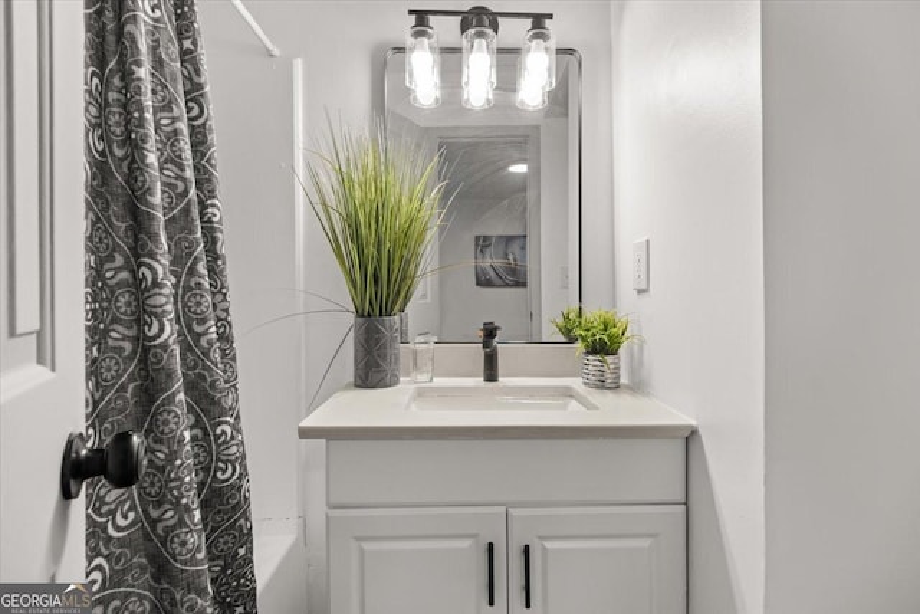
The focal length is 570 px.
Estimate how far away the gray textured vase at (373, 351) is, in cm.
149.0
